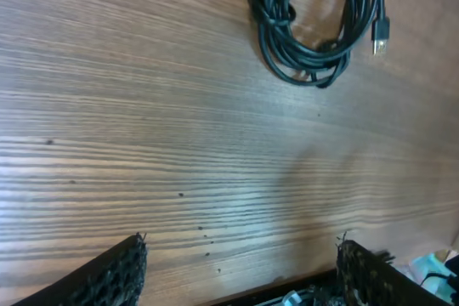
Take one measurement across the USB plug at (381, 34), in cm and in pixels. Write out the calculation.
Physical size ≈ 3.2 cm
Opposite edges: (381, 18), (381, 53)
Apparent size = 53 - 18 = 35 px
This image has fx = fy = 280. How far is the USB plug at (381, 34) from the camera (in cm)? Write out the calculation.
Distance = focal length * physical size / apparent size = 280 * 3.2 / 35 = 25.6 cm
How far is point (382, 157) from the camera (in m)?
0.433
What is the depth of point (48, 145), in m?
0.203
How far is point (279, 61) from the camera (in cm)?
26.9
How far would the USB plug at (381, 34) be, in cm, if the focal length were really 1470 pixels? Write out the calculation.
Distance = focal length * physical size / apparent size = 1470 * 3.2 / 35 = 134.4 cm
